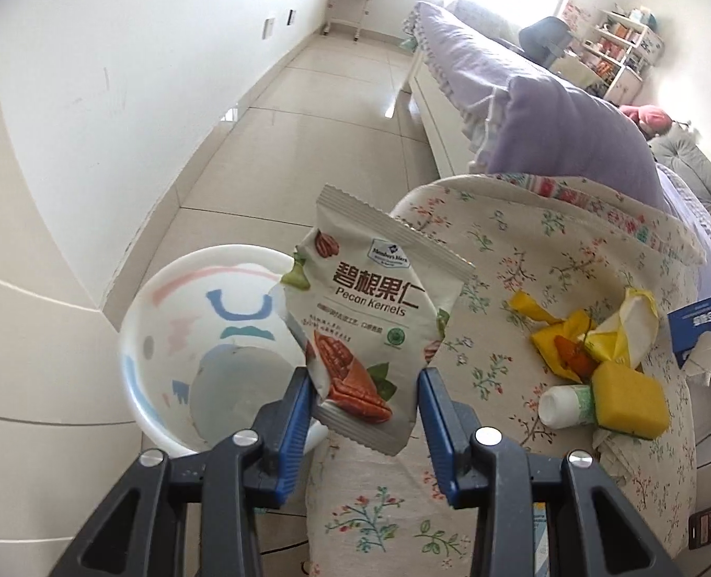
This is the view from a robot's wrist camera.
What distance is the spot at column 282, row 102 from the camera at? The spot at column 282, row 102 sits about 109.6 centimeters away.
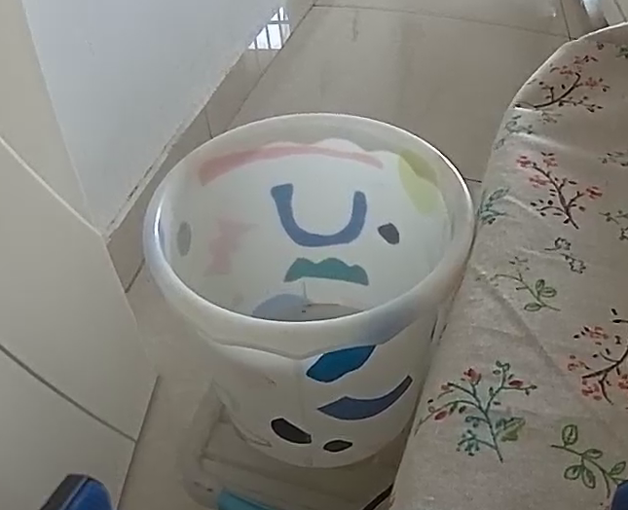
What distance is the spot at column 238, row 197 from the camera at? The spot at column 238, row 197 sits about 41.9 centimeters away.
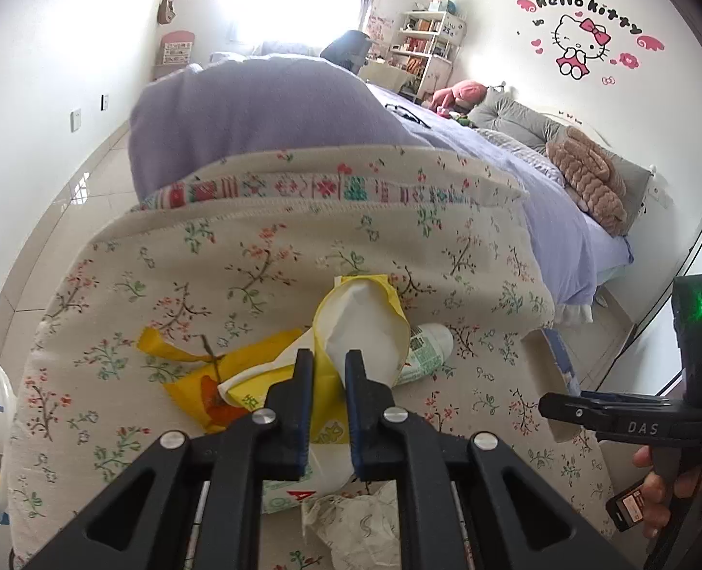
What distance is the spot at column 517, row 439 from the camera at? The spot at column 517, row 439 sits about 23.4 centimeters away.
